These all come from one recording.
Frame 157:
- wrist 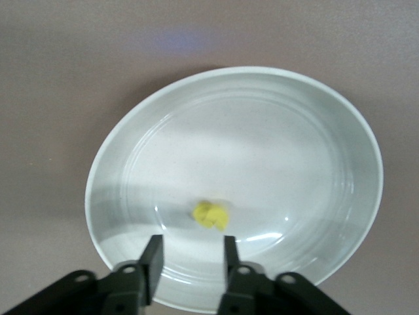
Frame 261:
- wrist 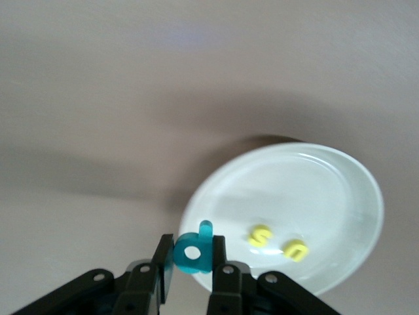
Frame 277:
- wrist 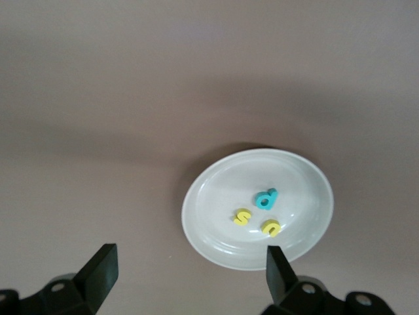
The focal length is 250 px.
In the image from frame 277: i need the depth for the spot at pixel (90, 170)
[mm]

I'd say 329mm.

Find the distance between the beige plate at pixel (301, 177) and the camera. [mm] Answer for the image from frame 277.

326mm or so.

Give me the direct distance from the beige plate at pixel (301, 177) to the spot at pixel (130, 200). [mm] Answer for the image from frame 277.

They're about 233mm apart.

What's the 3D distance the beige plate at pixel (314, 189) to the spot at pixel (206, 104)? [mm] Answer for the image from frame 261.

approx 135mm

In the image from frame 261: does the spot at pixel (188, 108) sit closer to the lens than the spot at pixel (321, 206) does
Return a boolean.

true

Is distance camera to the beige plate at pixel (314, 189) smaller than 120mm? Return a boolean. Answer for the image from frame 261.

false

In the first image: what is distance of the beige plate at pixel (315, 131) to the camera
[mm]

165mm, roughly.

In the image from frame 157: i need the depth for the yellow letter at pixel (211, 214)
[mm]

I'd estimate 185mm.

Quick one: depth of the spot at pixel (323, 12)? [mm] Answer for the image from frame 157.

About 145mm.

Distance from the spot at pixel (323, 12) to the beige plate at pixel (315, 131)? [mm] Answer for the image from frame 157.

It comes to 69mm.

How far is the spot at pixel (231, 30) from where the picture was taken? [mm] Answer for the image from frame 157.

About 145mm from the camera.

